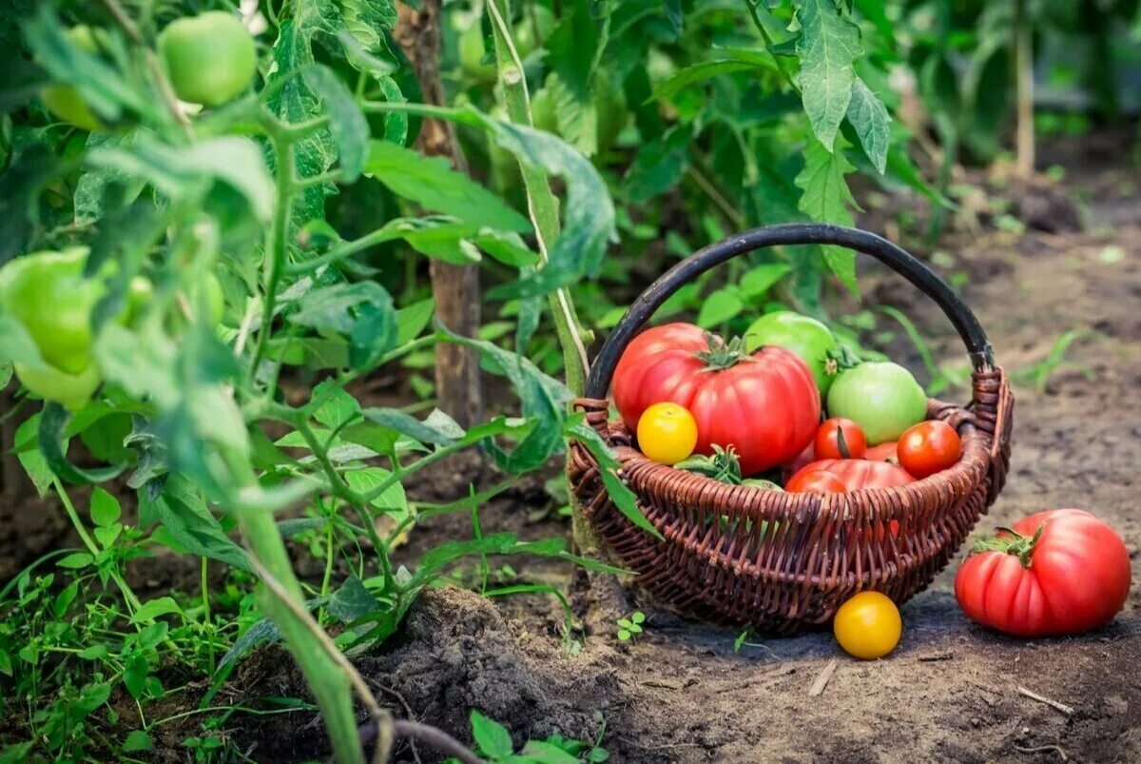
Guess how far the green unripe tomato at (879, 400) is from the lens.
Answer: about 972 millimeters
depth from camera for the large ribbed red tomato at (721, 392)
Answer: about 926 millimeters
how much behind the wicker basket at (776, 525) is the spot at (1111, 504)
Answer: about 178 millimeters
